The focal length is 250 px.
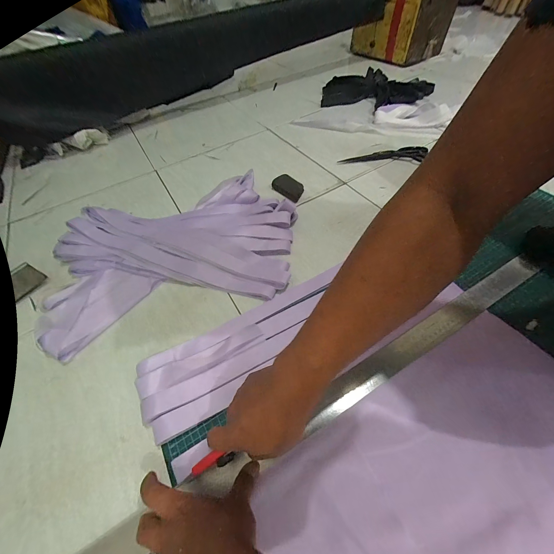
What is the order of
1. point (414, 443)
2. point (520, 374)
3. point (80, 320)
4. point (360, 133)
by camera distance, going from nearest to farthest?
point (414, 443) < point (520, 374) < point (80, 320) < point (360, 133)

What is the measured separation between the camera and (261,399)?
0.819ft

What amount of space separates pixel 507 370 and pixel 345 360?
29.1cm

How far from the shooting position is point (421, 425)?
0.32 m

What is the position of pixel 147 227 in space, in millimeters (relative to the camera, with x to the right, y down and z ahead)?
(-280, -107, 535)

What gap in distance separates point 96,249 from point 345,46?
1.71 metres

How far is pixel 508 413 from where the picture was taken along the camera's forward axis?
12.52 inches

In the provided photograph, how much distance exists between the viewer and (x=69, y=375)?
39.2 cm

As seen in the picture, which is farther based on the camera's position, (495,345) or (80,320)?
(80,320)

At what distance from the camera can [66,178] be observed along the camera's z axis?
0.76m

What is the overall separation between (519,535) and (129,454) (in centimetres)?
45.2

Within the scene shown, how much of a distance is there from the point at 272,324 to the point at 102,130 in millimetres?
910

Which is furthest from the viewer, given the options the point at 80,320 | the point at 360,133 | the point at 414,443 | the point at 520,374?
the point at 360,133

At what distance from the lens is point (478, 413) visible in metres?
0.32

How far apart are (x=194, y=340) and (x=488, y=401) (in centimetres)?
43.0

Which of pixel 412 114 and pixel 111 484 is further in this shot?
pixel 412 114

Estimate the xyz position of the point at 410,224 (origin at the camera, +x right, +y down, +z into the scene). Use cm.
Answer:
(11.2, -4.4, 20.8)

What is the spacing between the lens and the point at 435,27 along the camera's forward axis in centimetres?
104.8

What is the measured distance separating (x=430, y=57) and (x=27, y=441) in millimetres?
1783

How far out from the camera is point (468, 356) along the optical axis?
0.36 meters

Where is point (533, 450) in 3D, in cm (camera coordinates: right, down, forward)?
(30.4, 20.6, 29.3)

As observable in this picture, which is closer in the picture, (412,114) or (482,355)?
(482,355)

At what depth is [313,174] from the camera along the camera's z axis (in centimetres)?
67.7
